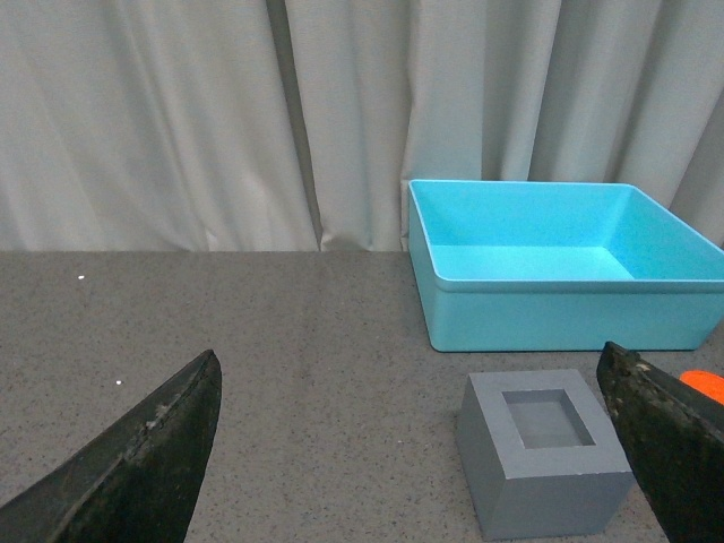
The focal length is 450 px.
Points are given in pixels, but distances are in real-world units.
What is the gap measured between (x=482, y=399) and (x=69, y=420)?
360mm

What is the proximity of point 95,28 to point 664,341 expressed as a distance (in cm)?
70.1

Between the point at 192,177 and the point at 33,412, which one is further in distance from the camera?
the point at 192,177

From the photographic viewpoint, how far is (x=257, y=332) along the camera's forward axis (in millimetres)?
504

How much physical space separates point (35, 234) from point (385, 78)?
0.53 meters

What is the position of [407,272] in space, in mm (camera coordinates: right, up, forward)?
(63, 8, 616)

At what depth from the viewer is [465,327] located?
454 mm

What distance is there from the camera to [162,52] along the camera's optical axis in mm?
509

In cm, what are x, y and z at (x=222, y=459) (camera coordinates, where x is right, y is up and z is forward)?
(-11.5, -15.0, 37.1)

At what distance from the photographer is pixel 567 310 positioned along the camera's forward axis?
0.44 meters

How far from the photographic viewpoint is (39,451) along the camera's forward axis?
0.37 m

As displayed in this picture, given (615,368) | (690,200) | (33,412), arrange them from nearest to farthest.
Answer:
(615,368) < (33,412) < (690,200)

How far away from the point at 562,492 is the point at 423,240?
0.922ft

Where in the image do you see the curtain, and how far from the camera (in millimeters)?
[171, 113], 548 millimeters

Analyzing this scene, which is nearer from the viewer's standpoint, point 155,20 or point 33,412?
point 33,412

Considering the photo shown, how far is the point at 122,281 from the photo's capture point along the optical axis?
0.58m

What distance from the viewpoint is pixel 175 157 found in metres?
0.59

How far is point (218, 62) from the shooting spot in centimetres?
52.2
